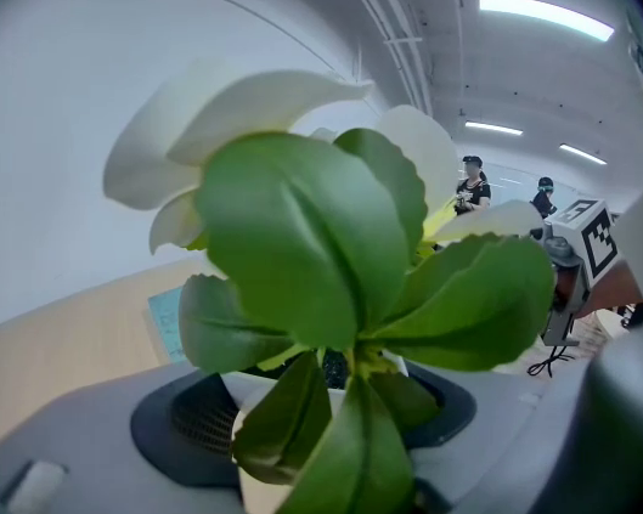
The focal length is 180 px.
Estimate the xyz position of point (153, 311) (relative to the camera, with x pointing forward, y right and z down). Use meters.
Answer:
(0.281, -0.343, 0.110)

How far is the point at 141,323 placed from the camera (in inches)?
11.01

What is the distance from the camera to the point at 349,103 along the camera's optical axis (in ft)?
4.658

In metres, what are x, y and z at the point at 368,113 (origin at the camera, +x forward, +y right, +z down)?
(1.762, 0.552, -1.609)

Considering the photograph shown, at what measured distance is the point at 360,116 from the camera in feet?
5.311

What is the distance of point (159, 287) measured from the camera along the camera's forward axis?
1.395ft

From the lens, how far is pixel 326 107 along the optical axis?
119.0cm

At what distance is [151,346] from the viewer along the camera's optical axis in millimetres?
234

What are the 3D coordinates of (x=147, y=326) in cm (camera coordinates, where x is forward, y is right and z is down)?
(27.8, -36.6, 14.5)

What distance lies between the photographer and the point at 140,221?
49.0cm

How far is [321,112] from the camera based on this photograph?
116.2 cm

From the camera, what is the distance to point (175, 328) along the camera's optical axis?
0.255 metres
